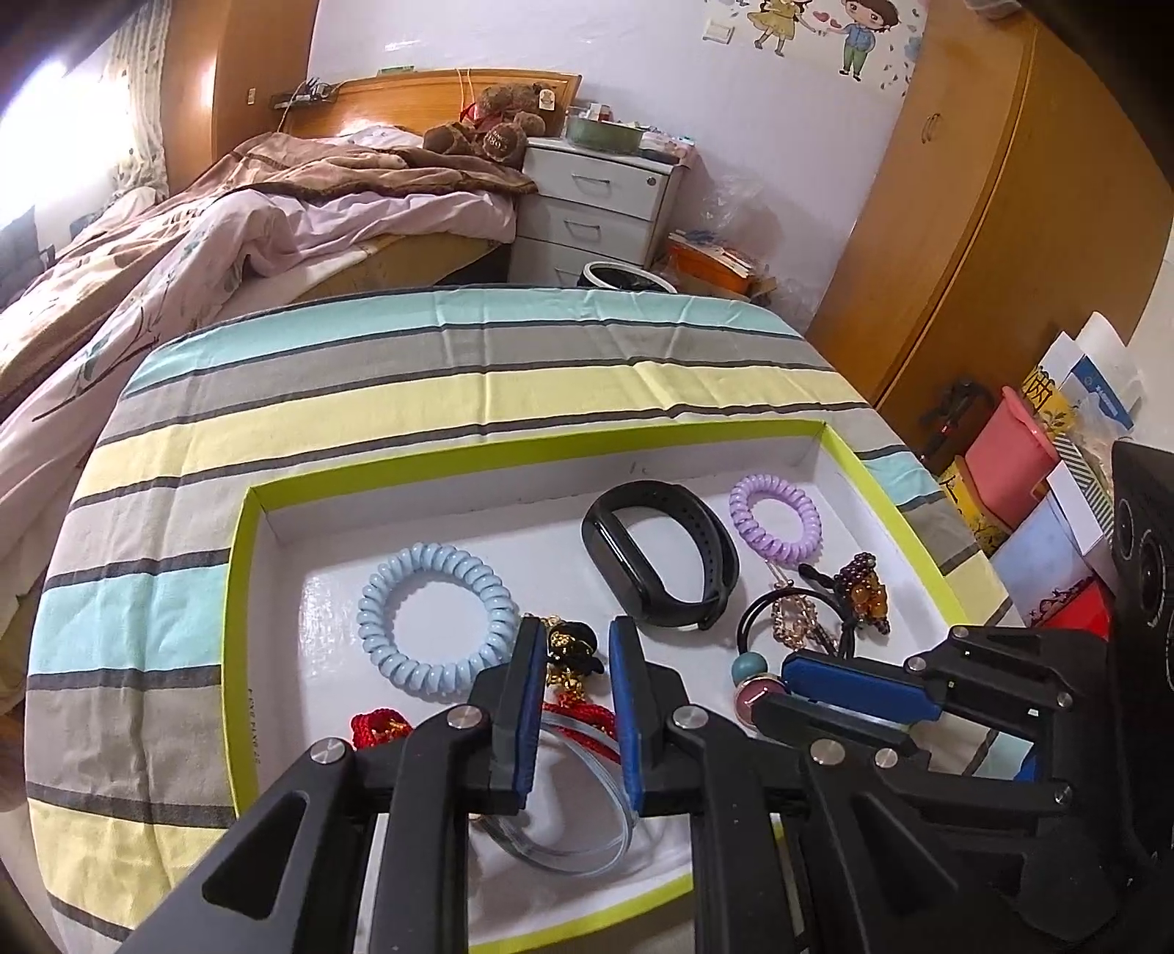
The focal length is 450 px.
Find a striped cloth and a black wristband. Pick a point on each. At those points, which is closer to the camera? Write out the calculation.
Striped cloth: at (246, 402), depth ≈ 19.7 cm
Black wristband: at (617, 558), depth ≈ 15.7 cm
Depths: 15.7 < 19.7
Closer: black wristband
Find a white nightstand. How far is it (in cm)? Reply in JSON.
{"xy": [596, 203], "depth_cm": 99.1}
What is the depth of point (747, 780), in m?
0.061
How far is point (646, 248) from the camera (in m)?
1.063
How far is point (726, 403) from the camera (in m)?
0.275
